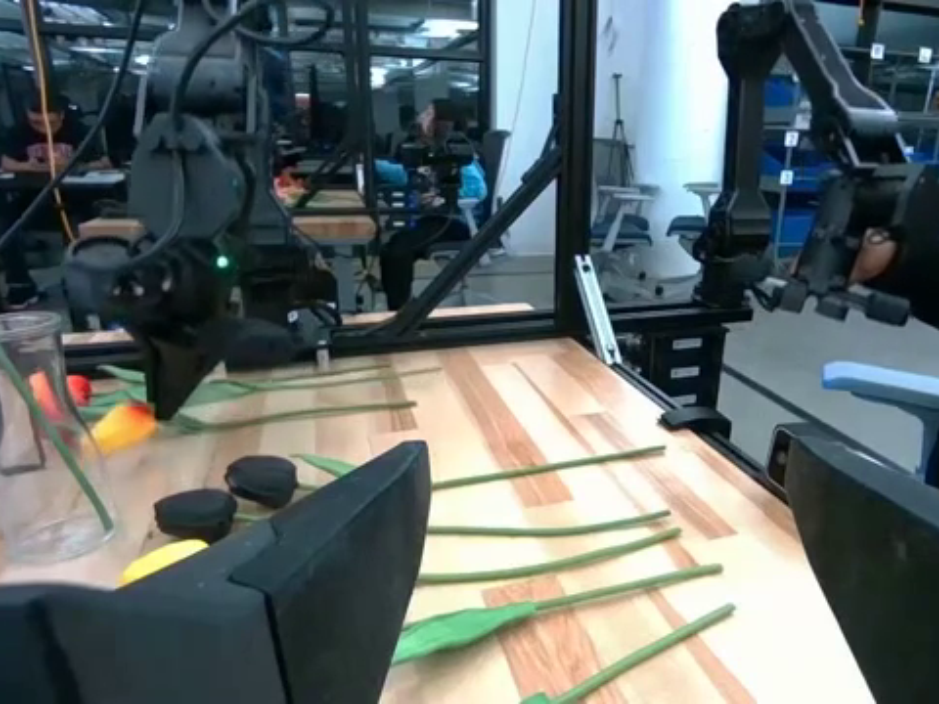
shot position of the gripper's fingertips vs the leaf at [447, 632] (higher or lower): higher
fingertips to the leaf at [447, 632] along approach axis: 6.9 inches
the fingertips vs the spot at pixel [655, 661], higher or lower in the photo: higher
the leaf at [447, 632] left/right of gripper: left
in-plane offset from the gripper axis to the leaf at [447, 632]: left 2.8 inches, down 7.9 inches
